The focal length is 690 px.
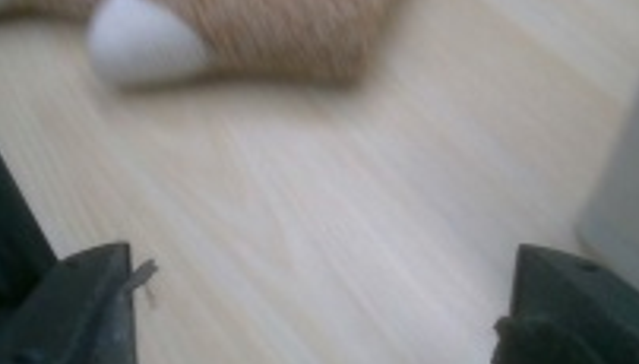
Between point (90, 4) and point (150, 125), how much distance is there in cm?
6.3

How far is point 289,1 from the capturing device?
0.830 feet

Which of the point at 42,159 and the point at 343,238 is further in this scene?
the point at 42,159

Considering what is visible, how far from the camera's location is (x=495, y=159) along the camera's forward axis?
0.242m

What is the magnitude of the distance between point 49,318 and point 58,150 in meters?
0.199

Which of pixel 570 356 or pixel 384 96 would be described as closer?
pixel 570 356

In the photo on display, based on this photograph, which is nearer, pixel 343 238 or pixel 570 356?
pixel 570 356

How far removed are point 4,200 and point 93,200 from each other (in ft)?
0.522

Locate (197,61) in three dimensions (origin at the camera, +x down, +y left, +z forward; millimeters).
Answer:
(-43, 45, 252)

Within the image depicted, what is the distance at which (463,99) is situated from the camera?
0.848 ft

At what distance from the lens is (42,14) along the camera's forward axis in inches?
12.01

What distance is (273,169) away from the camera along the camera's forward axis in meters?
0.246

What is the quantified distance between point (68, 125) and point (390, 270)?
0.140 meters

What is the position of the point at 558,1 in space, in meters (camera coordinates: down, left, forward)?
(-0.069, -0.092, 0.283)

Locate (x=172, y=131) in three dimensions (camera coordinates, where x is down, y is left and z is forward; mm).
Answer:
(-19, 56, 261)

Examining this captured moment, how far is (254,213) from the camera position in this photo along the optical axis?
0.775ft

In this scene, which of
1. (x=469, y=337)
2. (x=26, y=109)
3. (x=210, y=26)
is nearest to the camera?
(x=469, y=337)

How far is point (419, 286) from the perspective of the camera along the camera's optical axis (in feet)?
0.709

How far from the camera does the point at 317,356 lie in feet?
0.671

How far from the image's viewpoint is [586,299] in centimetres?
8.4

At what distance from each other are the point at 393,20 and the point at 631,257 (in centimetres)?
13.3

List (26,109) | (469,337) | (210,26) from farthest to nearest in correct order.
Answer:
(26,109) → (210,26) → (469,337)

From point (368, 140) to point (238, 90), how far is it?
0.185ft
